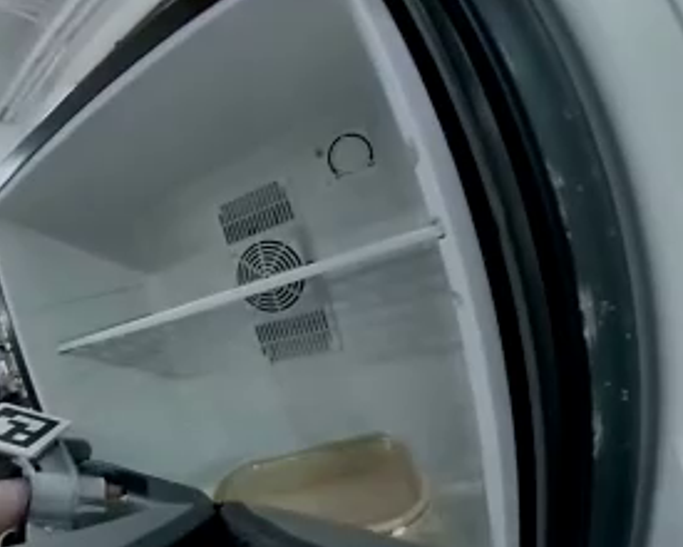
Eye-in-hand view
So how far away from us is point x=244, y=294 in this picture?
Options: 0.239 meters | 0.126 meters
Answer: 0.239 meters
What distance is point x=433, y=120 from the camera at?
Options: 0.298 meters | 0.520 meters | 0.907 meters | 0.171 meters
Answer: 0.171 meters
How far does the camera sit from point x=339, y=65?
Options: 0.141 meters | 0.100 meters | 0.198 meters | 0.279 meters
Answer: 0.279 meters
